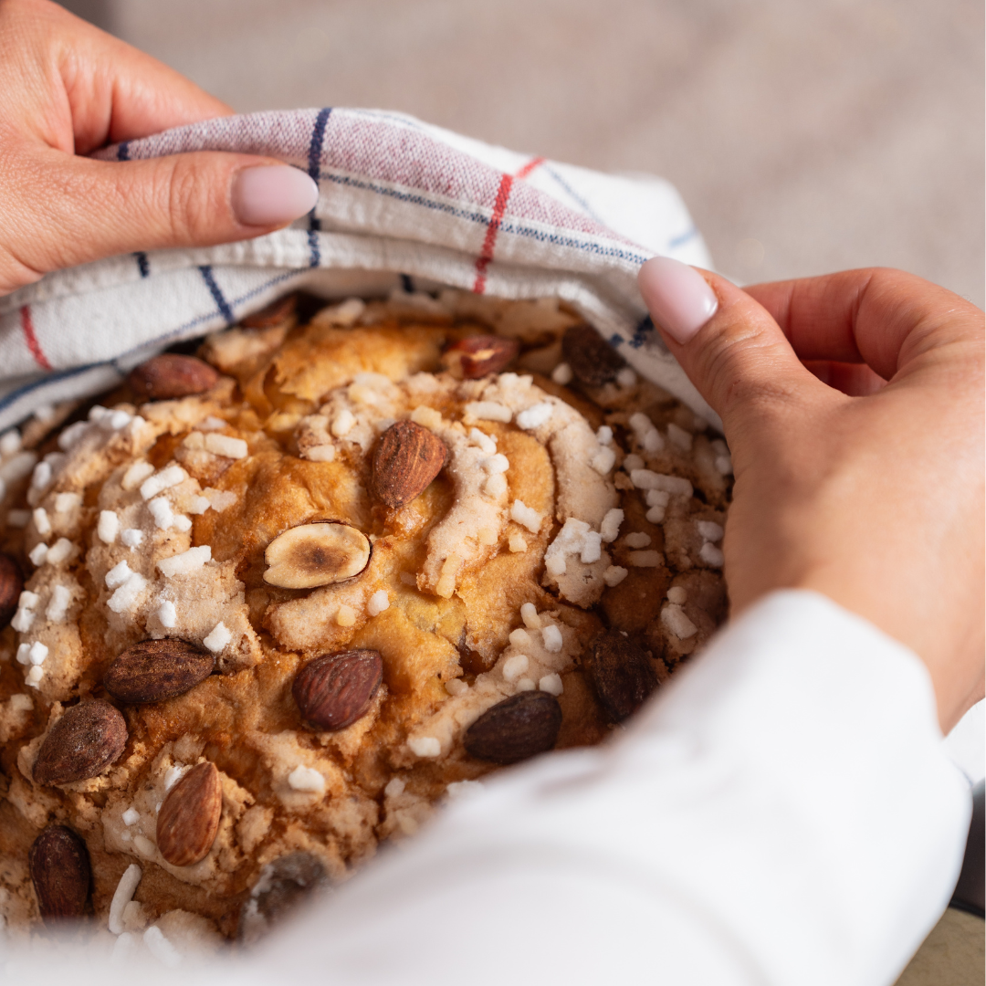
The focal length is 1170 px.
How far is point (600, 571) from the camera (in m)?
0.24
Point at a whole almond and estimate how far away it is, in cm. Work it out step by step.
Location: (157, 670)
Opposite edges: (102, 683), (214, 657)
Apparent size = √((214 − 102)² + (683 − 657)²) = 115 px
Physical size ≈ 2.3 cm
Depth = focal length × physical size ÷ apparent size = 1170 × 2.3 ÷ 115 = 23.4 cm
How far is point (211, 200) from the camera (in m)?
0.26
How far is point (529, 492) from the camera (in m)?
0.25
